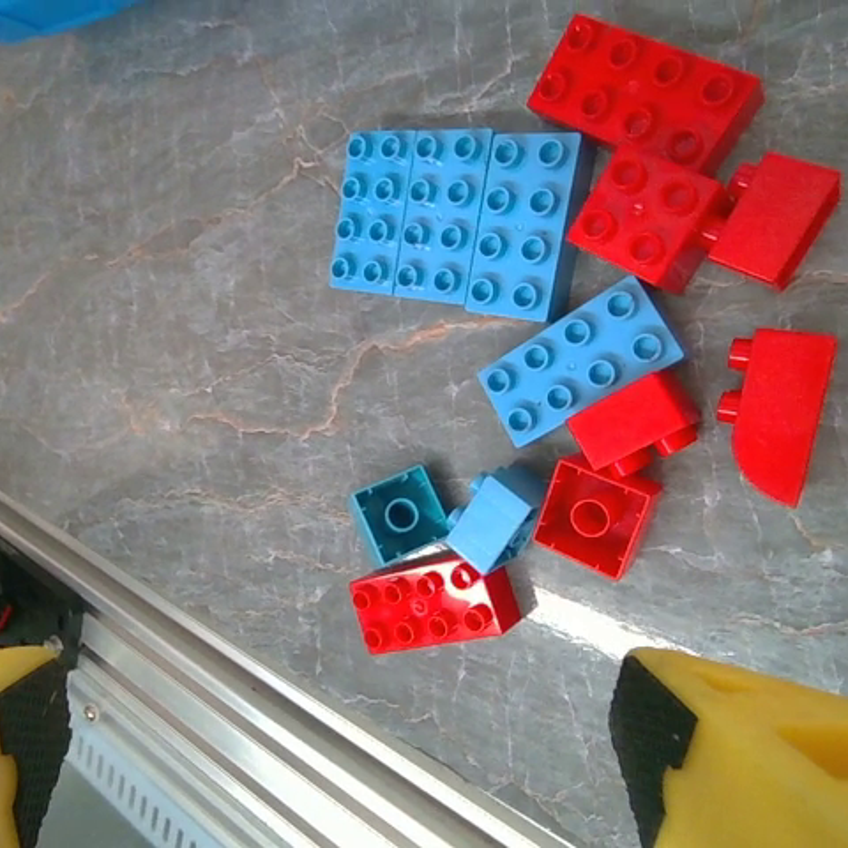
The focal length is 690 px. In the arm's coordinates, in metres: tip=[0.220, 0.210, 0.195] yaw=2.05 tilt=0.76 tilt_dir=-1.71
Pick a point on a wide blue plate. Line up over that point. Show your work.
Wide blue plate: at (458, 216)
Spot straight below the gripper: (648, 506)
Offset right in the image ≈ -0.067 m
Offset up in the image ≈ 0.103 m
Image right, in the arm's axes = (cos(yaw), sin(yaw)) = (cos(2.05), sin(2.05)) = (-0.461, 0.887)
Image up, in the arm's axes = (-sin(yaw), cos(yaw)) = (-0.887, -0.461)
Move = offset right × image right + offset up × image up = -0.067 × (-0.461, 0.887) + 0.103 × (-0.887, -0.461) = (-0.060, -0.107) m
Target = tip + move = (0.220, 0.210) + (-0.060, -0.107) = (0.160, 0.103) m
Length of the move = √((-0.060)² + (-0.107)²) = 0.123 m
Lined up before the move (within 0.02 m)? 0.123 ≥ 0.02, so no
